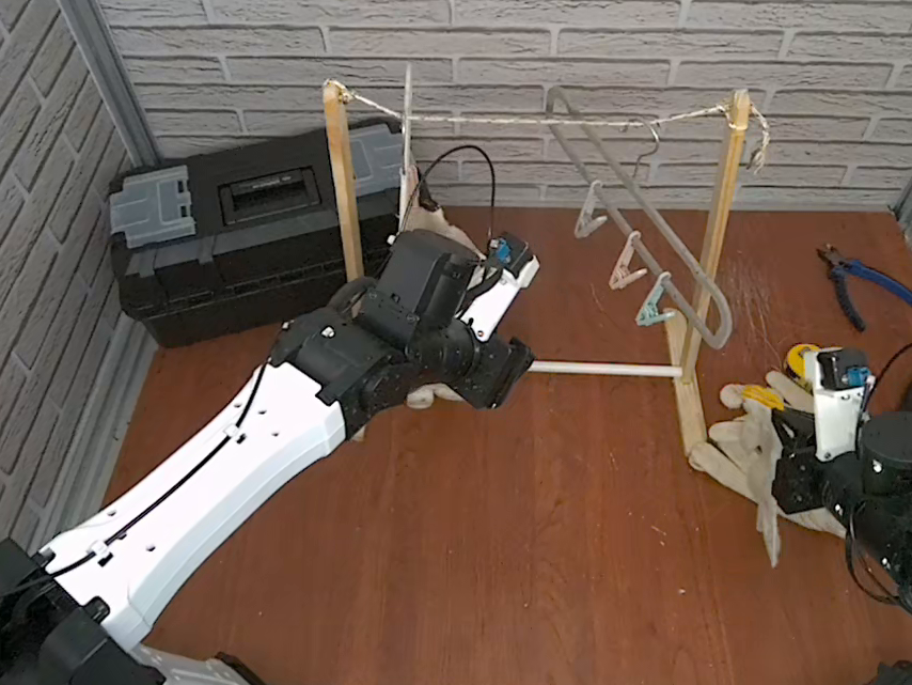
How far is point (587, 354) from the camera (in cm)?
105.4
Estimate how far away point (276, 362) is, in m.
0.520
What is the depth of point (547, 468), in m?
0.952
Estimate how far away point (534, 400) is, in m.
1.021
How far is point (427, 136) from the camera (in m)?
1.174
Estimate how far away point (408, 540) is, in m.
0.894
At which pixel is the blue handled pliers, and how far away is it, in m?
(839, 268), 1.140 m
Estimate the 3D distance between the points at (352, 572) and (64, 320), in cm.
48.7
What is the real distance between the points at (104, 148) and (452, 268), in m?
0.743
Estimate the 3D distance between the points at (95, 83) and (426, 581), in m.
0.784
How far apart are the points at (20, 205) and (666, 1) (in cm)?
82.3
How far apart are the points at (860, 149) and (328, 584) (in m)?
0.972
